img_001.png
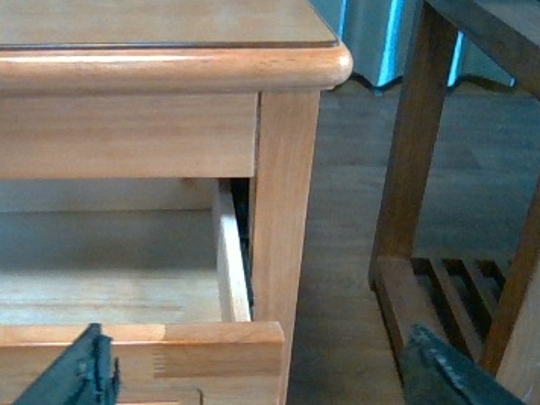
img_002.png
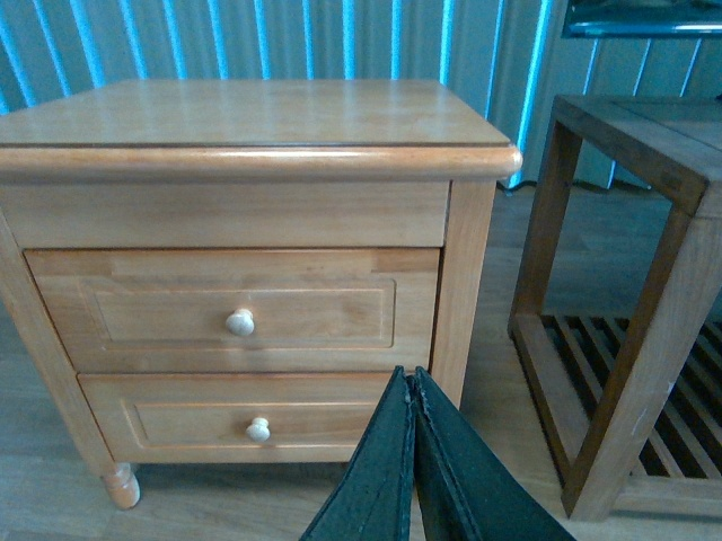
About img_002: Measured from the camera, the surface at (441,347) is 0.46 meters away.
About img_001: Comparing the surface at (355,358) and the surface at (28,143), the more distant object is the surface at (355,358).
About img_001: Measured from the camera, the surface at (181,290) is 0.47 meters away.
